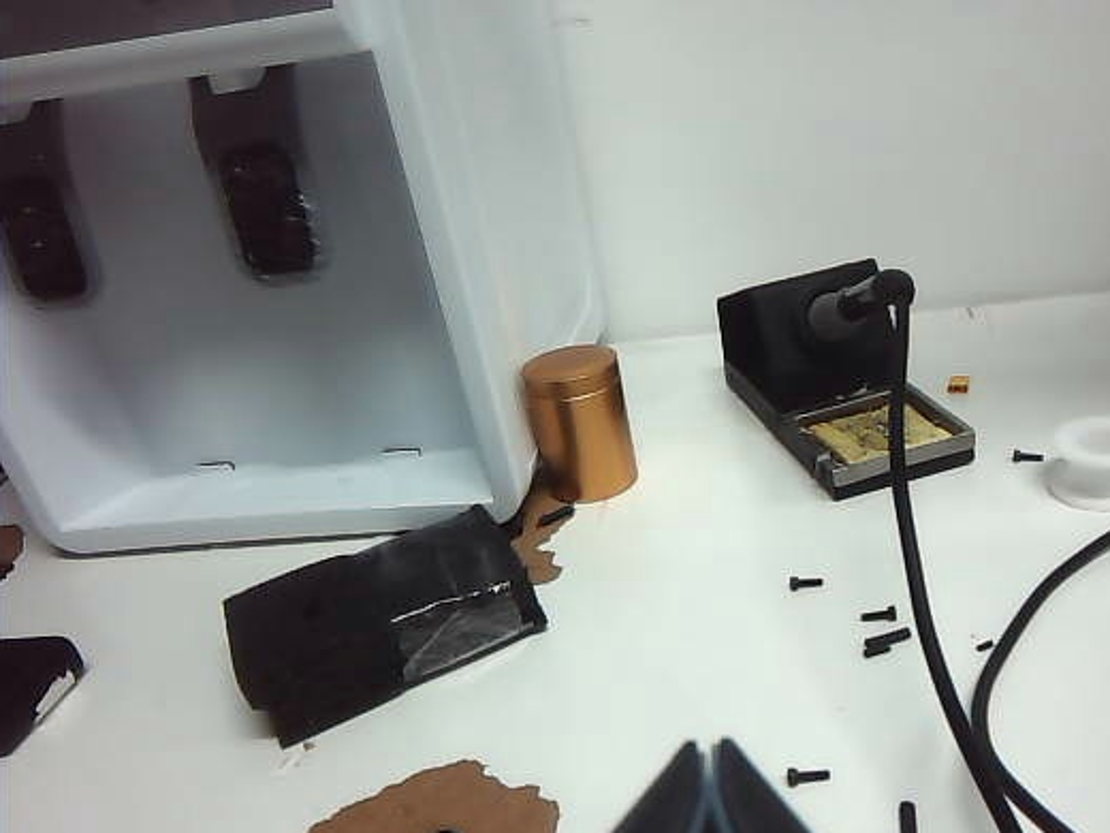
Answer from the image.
check: width of the copper can < 2 centimetres?
No
Along whichever side is longest, how long is the copper can? Reply in plain English.
It measures roughly 7.5 centimetres.
What's the distance between the soldering stand at pixel (839,385) and the copper can at pixel (577,419)? Reply in plain English.
About 14.7 centimetres, straight-line.
What's the z-distance of the copper can from the camera? Reply in plain English.
Roughly 45.0 centimetres.
